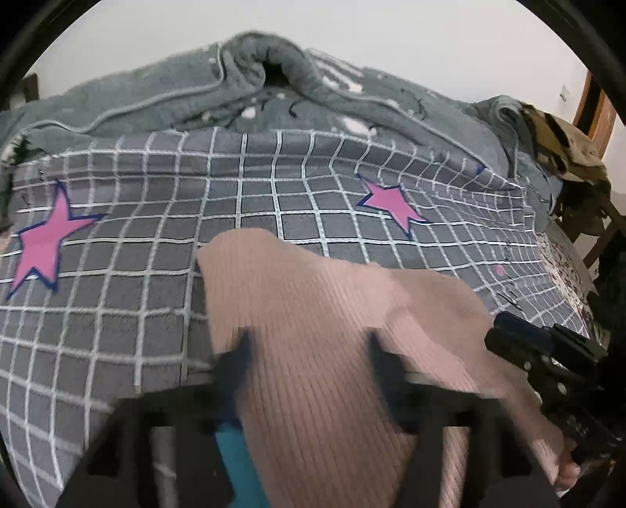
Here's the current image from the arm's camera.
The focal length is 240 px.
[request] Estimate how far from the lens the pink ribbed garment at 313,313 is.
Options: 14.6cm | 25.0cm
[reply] 14.6cm
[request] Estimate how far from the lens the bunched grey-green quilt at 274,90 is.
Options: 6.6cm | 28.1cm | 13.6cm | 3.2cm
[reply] 28.1cm
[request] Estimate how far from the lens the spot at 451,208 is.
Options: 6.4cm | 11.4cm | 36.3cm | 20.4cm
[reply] 36.3cm
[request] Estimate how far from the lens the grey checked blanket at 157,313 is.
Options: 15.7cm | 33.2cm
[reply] 15.7cm
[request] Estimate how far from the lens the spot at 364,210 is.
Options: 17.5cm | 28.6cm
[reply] 28.6cm
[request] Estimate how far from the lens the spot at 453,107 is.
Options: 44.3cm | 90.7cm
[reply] 44.3cm
